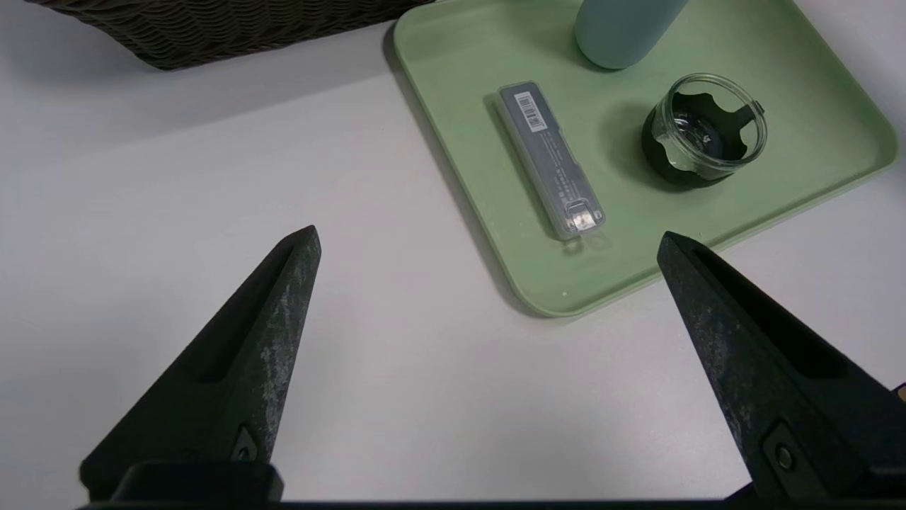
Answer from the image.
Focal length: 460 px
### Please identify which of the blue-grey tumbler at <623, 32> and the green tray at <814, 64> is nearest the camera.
The blue-grey tumbler.

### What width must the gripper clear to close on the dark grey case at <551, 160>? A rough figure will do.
4 cm.

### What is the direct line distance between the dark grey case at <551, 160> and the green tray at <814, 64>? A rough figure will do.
30 cm.

